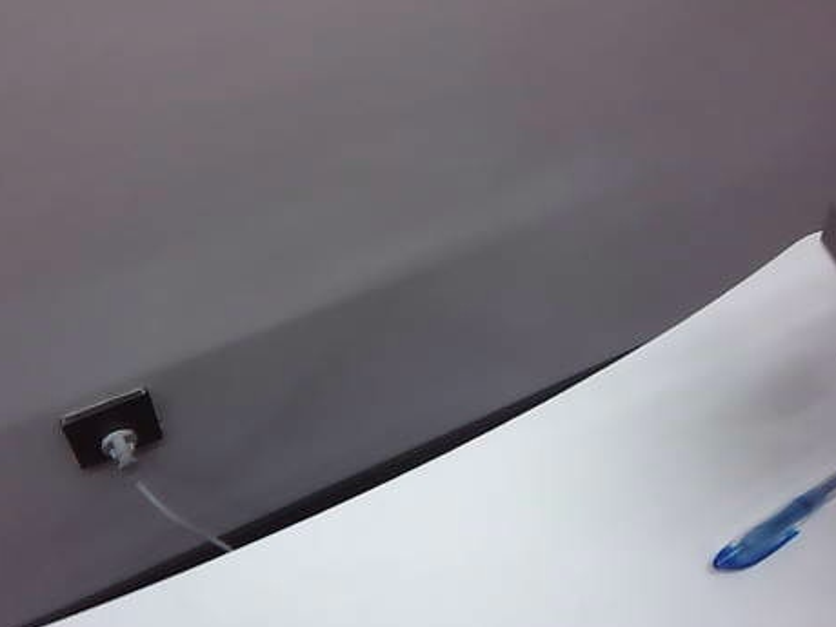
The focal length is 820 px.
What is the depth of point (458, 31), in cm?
68.5
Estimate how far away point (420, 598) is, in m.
0.407
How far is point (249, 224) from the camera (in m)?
0.725
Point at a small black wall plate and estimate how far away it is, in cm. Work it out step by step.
Pixel: (86, 426)
Opposite edges: (69, 444), (154, 413)
Apparent size = √((154 − 69)² + (444 − 413)²) = 90 px
Actual size ≈ 8.6 cm
Depth = focal length × actual size ÷ apparent size = 820 × 8.6 ÷ 90 = 78.4 cm
